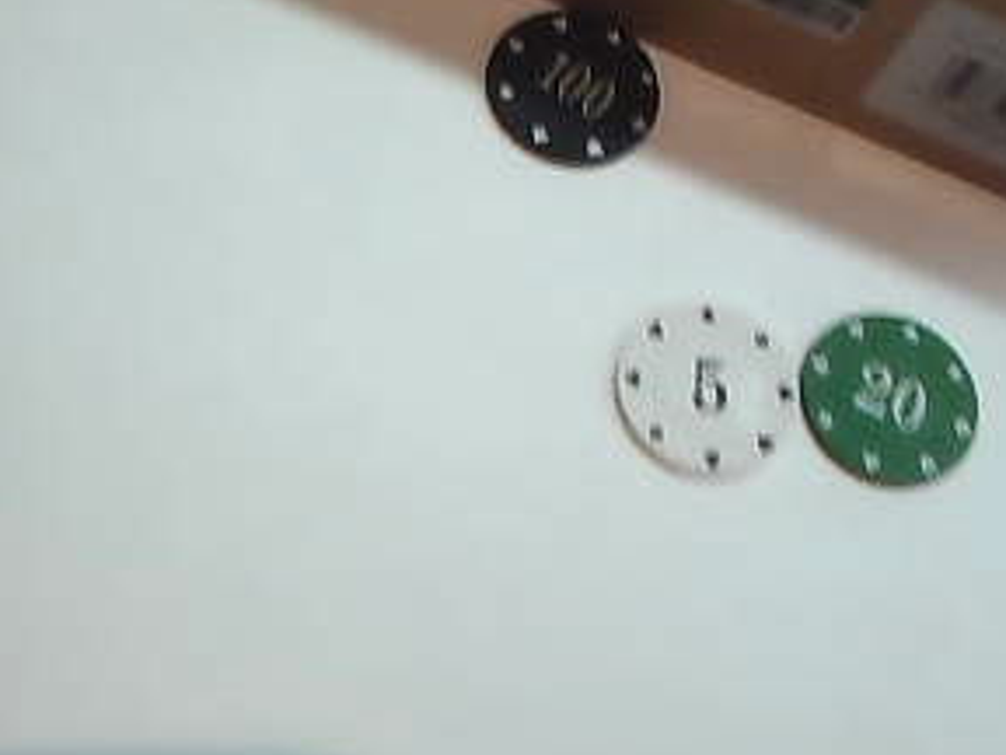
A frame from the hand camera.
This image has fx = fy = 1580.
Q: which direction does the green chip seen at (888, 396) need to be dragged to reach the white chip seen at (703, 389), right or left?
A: left
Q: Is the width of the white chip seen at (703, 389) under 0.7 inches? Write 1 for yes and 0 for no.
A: 0
